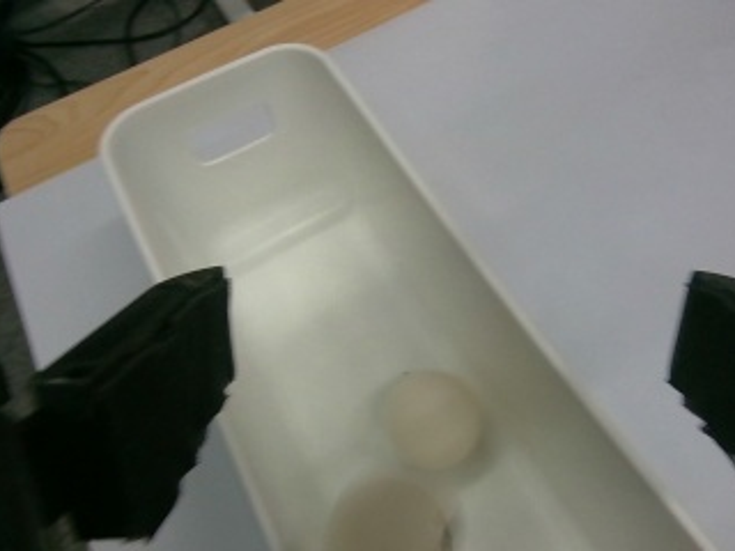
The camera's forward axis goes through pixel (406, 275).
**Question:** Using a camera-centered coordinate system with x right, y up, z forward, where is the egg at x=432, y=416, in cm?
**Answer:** 1.2, -6.5, 23.0

